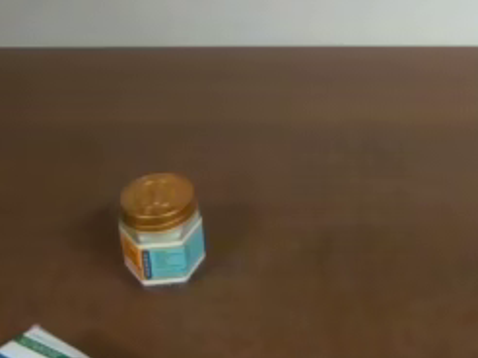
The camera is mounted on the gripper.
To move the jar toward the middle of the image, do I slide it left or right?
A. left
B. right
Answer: B
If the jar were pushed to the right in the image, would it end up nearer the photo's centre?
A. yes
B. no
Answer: A
